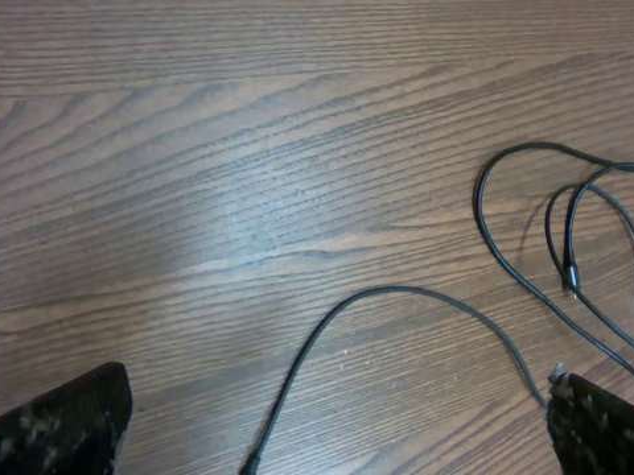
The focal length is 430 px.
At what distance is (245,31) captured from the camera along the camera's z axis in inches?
12.11

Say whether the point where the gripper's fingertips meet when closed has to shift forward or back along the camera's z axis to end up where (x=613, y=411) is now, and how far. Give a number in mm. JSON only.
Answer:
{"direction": "back", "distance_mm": 24}

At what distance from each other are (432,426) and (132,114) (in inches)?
12.39

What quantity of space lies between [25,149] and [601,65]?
19.17 inches

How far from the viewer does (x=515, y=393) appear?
0.354 meters

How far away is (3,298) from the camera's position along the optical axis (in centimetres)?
26.1

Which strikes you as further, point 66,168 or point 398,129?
point 398,129

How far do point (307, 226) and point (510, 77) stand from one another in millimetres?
230

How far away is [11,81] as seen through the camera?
26.8 cm

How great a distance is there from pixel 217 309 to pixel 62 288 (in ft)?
0.302

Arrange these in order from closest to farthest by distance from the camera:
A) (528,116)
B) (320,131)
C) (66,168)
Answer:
(66,168) < (320,131) < (528,116)

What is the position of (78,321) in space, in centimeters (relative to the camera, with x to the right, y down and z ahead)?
(-14.5, 5.1, 27.1)

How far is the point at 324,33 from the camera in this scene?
1.061 ft

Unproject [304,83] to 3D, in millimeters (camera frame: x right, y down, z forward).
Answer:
(-9, -113, 317)

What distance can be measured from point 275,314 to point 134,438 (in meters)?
0.116

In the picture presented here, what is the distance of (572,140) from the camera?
38.5cm

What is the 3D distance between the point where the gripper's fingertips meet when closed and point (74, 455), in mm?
53

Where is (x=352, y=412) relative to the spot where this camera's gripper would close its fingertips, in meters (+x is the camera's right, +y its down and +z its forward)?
(0.020, 0.095, 0.219)

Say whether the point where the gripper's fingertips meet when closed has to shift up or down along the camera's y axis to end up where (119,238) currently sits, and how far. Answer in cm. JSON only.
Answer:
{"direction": "up", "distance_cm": 3.3}

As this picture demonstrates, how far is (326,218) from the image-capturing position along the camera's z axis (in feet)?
1.040

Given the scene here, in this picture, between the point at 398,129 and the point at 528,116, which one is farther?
the point at 528,116

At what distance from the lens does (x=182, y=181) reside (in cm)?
29.1

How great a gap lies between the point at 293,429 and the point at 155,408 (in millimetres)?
94

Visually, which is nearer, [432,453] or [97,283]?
[97,283]

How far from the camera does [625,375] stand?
38.9 centimetres

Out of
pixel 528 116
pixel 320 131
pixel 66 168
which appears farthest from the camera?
pixel 528 116

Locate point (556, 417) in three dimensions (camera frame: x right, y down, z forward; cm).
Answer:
(5.2, 3.9, 8.9)
